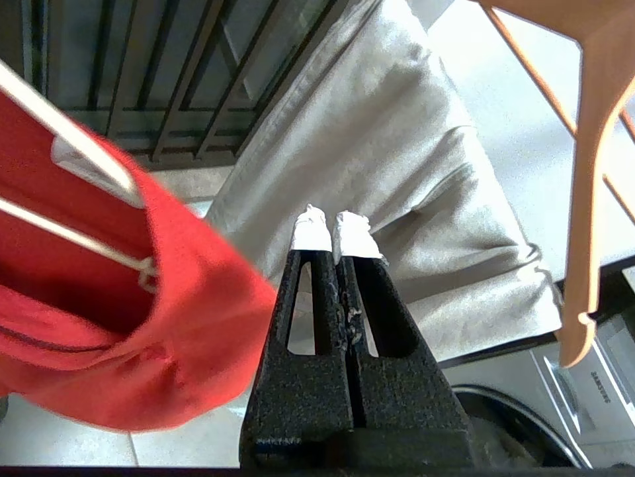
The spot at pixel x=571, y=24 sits 31.1 cm from the camera.
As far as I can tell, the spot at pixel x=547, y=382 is 95.7 cm from the camera.
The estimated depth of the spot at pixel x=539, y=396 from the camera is 96.9 cm.
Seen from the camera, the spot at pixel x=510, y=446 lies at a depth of 106.0 cm.
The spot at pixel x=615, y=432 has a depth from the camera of 88.1 cm.
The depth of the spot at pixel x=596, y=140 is 28.7 cm.
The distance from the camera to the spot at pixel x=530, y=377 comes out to 97.8 cm.
